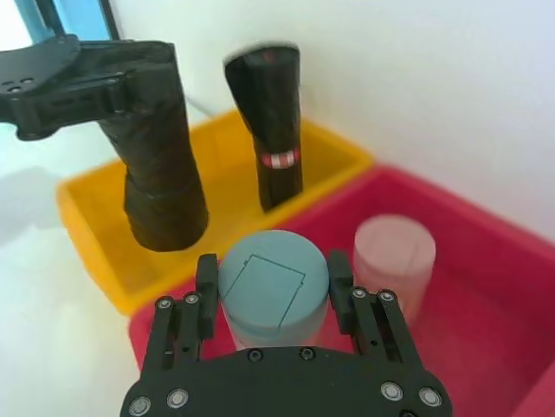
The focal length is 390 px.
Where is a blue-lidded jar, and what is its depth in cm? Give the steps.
Pixel: (272, 283)
Endpoints: (219, 288), (328, 288)
Apparent size = 328 - 219 = 109 px
True size ~ 4.3 cm
Depth = focal length * true size / apparent size = 390 * 4.3 / 109 = 15.4 cm
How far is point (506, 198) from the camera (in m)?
0.27
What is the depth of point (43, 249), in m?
0.40
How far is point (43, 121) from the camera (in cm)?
18.6
